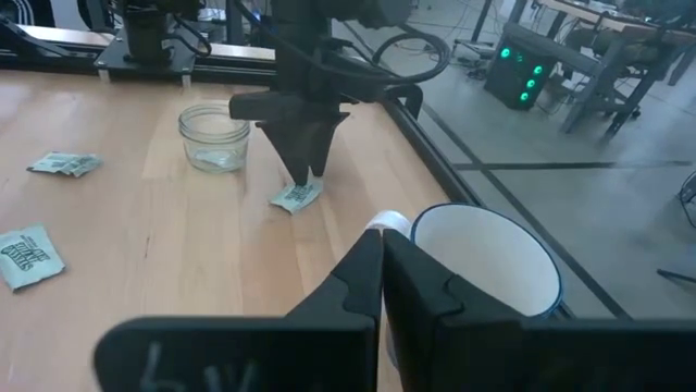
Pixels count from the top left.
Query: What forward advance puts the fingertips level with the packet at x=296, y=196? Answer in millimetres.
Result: about 253 mm
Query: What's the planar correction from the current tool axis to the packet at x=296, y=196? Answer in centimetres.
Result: left by 7 cm; down by 8 cm
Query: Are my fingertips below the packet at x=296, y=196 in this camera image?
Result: yes
